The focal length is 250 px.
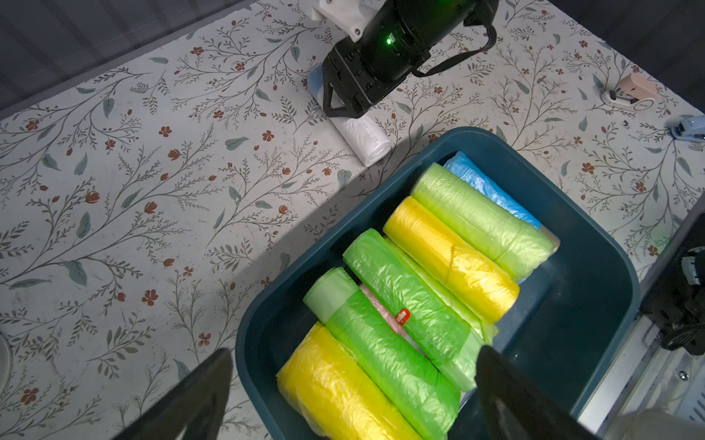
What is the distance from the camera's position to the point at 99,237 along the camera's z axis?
29.7cm

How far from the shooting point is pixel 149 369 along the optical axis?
0.26 m

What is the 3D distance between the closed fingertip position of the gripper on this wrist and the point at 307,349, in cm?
11.3

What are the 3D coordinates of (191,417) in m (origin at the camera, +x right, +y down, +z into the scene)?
(-0.047, 0.054, 0.072)

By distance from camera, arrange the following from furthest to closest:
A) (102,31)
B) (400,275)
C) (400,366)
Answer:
(102,31), (400,275), (400,366)

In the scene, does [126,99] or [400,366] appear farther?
[126,99]

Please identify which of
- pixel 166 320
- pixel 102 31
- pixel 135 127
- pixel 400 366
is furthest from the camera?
pixel 102 31

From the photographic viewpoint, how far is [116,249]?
0.962 feet

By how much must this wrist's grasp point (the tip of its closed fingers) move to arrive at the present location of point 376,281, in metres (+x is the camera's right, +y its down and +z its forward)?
(0.022, 0.001, 0.121)

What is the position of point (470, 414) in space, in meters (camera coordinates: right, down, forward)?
(0.123, 0.190, 0.255)

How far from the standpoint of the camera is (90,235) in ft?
0.97

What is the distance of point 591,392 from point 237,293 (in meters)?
0.35

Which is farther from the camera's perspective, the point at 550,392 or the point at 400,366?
the point at 550,392

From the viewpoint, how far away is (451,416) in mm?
186

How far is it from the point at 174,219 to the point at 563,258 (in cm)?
48.0

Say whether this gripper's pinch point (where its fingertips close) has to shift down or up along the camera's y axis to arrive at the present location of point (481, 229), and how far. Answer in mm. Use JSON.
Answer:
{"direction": "up", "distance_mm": 41}

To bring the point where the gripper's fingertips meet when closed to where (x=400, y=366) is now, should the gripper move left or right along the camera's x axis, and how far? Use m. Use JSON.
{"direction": "right", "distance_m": 0.038}

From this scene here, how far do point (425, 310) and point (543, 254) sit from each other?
12.0cm

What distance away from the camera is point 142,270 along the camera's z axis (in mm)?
287

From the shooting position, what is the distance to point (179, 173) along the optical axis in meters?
0.33

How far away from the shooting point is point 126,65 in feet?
1.24

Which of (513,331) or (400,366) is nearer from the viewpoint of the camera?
(400,366)

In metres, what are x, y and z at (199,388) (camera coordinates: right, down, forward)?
(-0.046, 0.049, 0.075)

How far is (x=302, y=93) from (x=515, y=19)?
43.0 centimetres

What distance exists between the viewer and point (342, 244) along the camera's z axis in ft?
0.89

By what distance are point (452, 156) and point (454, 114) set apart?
113mm

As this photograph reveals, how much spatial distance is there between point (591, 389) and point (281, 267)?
1.028 feet
